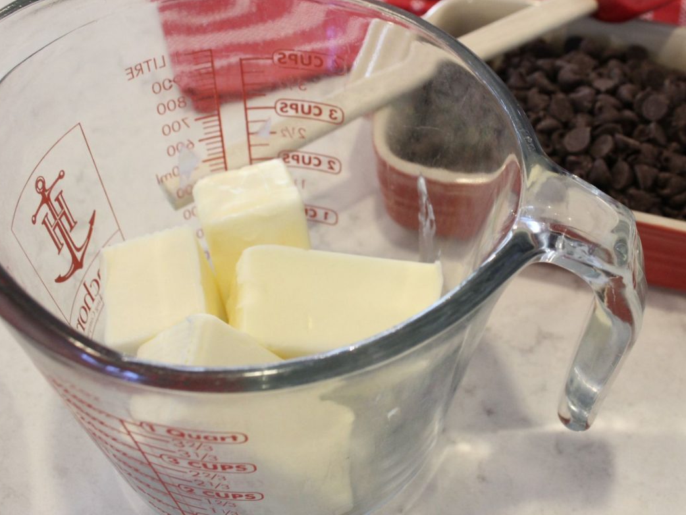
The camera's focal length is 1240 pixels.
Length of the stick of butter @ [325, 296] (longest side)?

approx. 6.5 centimeters

